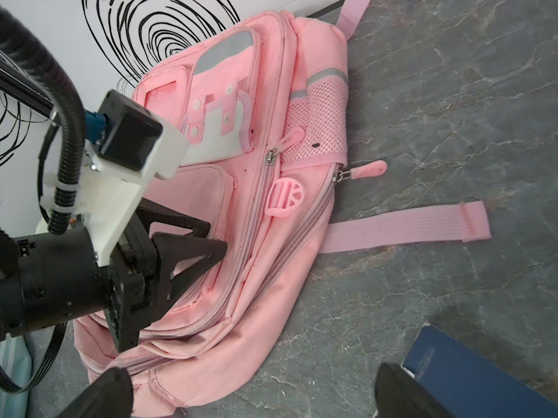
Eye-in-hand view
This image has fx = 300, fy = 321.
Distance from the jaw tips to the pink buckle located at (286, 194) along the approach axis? 17.1 cm.
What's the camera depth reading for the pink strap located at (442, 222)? 21.8 cm.
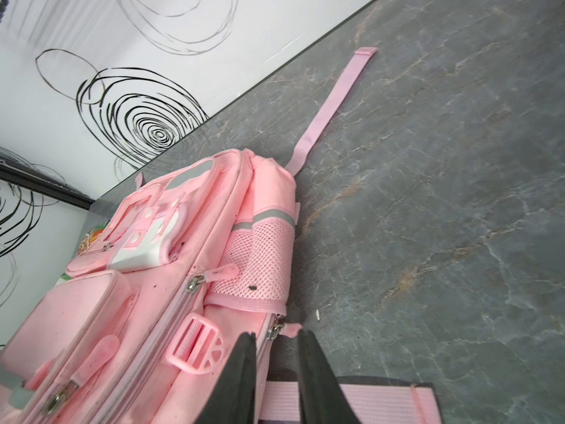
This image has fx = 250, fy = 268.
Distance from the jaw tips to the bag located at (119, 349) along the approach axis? 5.6 cm.
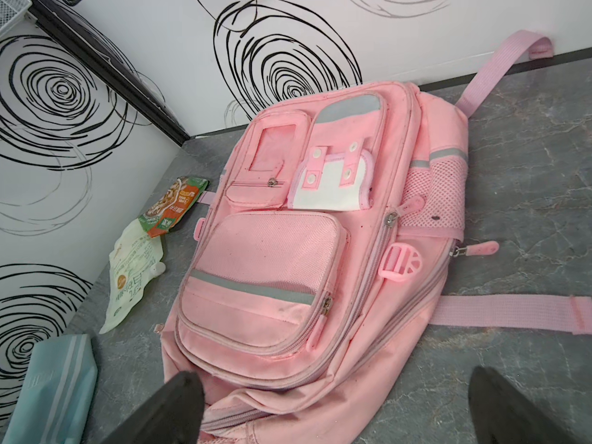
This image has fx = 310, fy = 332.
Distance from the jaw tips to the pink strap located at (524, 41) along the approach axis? 32.7 cm.
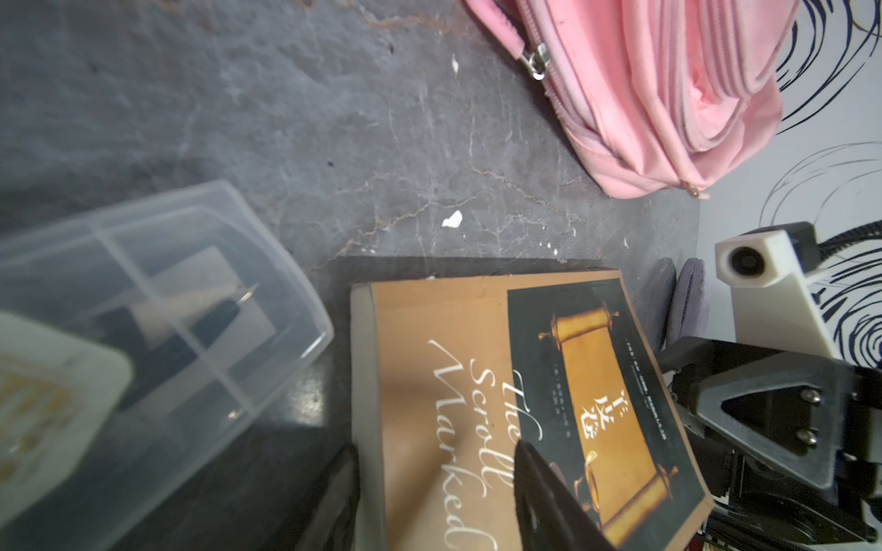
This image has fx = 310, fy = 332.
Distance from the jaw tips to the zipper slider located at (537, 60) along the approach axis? 9.0 cm.
